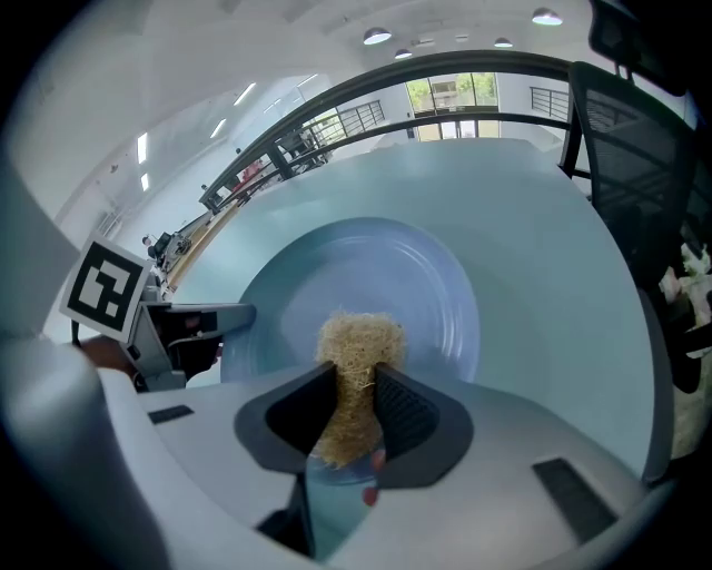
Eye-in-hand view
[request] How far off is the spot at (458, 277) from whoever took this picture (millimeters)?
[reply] Around 115 mm.
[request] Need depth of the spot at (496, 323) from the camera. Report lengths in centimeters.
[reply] Around 10.5 cm.
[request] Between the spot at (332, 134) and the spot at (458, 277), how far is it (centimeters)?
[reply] Around 497.8 cm.
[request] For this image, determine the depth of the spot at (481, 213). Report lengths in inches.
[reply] Around 6.7 in.
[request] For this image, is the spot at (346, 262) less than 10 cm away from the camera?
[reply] No.
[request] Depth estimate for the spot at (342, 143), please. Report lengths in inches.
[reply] Around 25.8 in.
